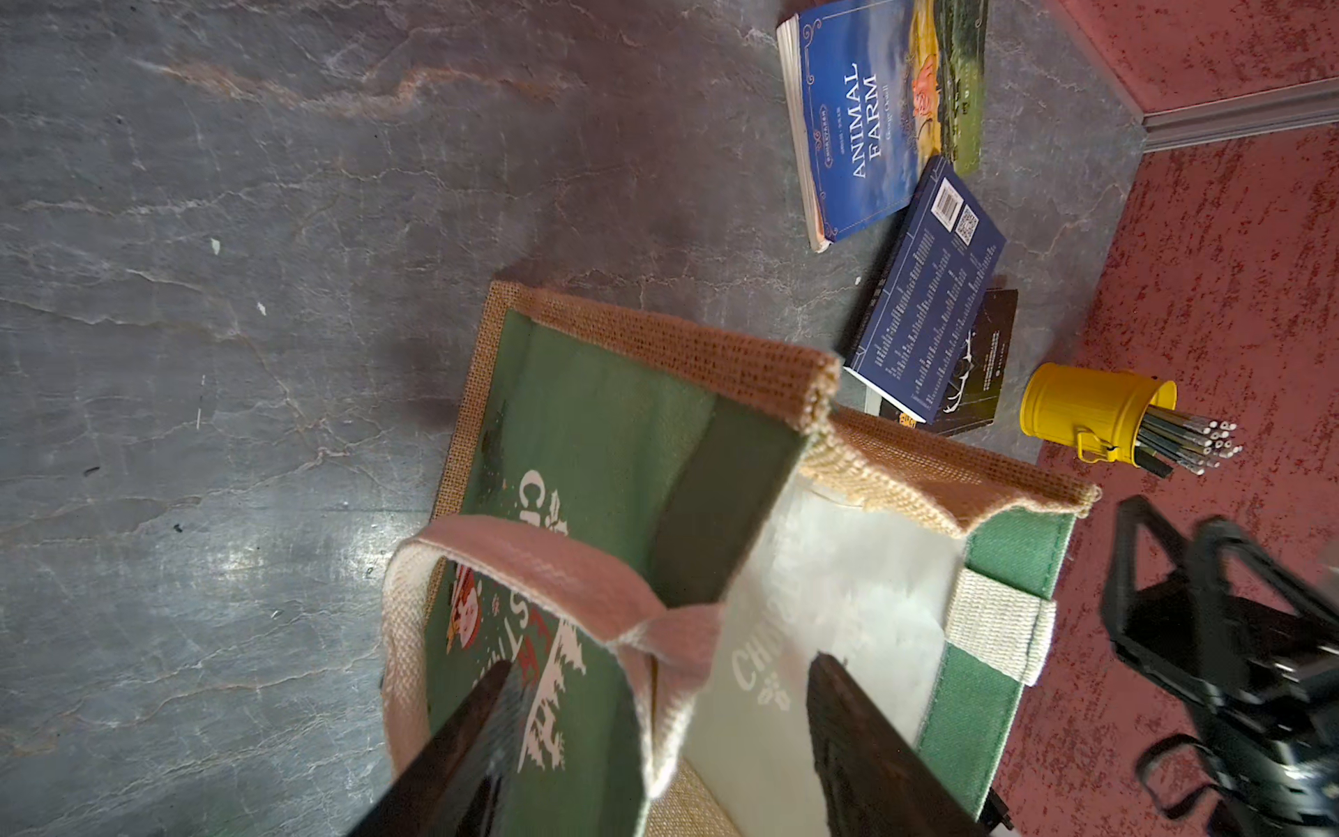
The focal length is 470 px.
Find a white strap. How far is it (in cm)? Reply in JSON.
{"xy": [1001, 623], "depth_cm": 21.3}
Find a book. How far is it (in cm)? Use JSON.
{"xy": [923, 309], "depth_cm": 43.3}
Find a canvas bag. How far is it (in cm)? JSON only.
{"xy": [690, 408], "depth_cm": 11.2}
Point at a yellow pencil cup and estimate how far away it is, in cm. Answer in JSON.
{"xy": [1085, 408], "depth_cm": 54.5}
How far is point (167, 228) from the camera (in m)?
0.205
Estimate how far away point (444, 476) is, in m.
0.280
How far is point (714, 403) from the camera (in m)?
0.107
